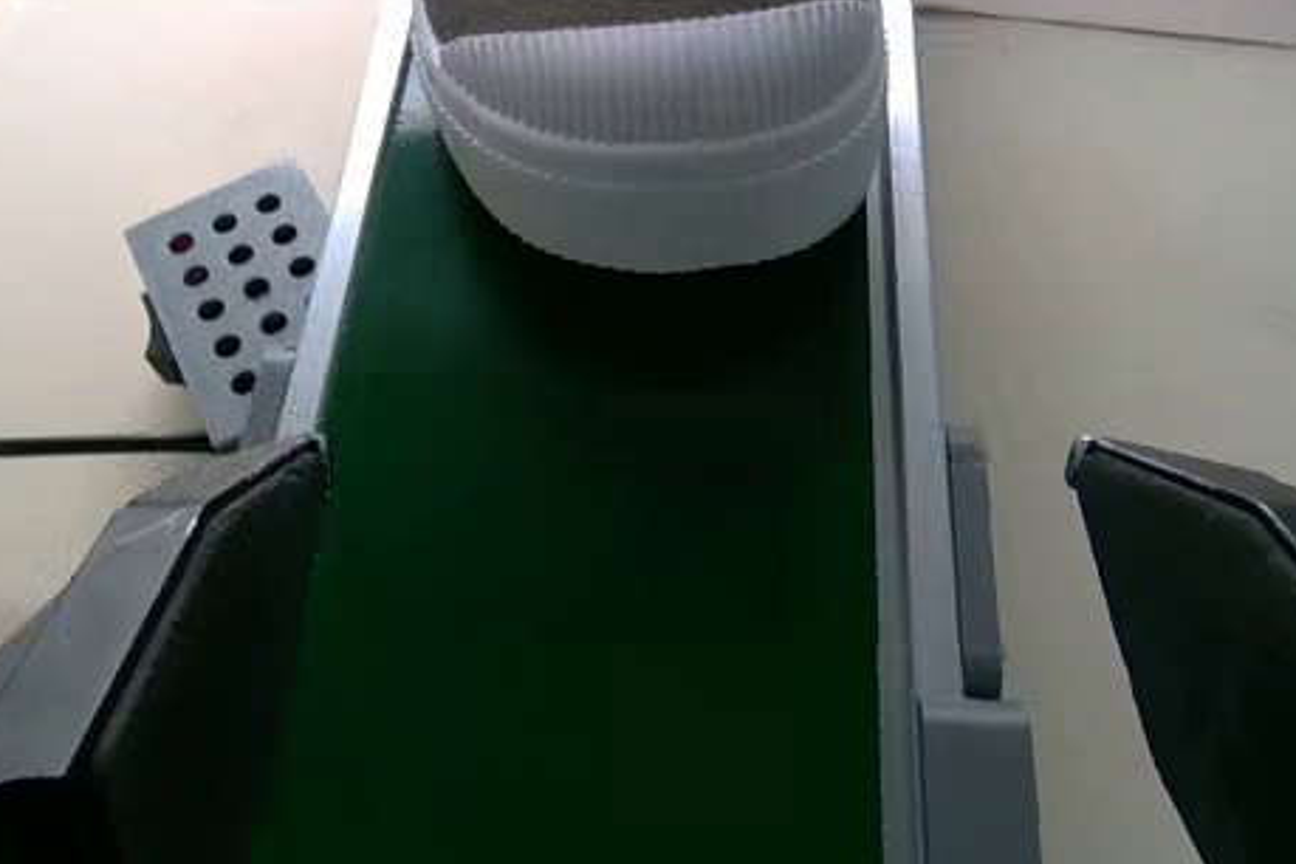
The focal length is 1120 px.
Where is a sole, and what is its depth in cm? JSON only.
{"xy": [698, 142], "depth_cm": 14.0}
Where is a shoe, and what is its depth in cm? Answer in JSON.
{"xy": [648, 35], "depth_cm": 14.0}
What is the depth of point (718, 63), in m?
0.137
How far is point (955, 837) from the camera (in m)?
0.119
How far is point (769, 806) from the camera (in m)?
0.127
